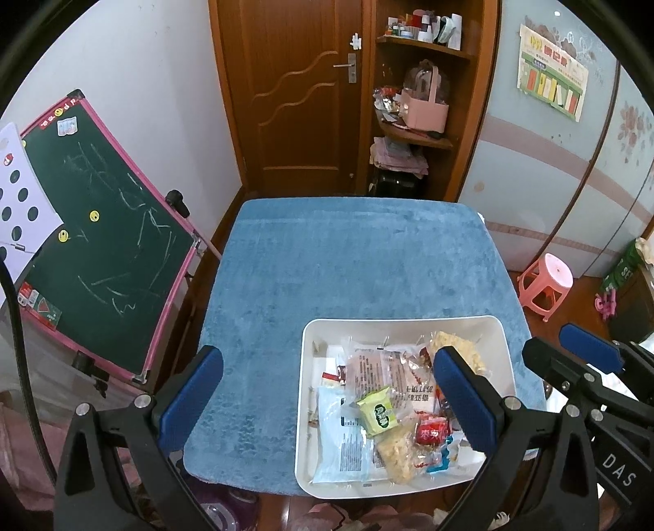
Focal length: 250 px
The corner shelf at pixel column 417, row 138 appears at a camera distance of 0.85 metres.
The wooden door at pixel column 294, row 94 appears at a camera distance of 1.18 metres.
The blue-covered table at pixel column 347, row 253 appears at a camera distance of 0.52 metres.
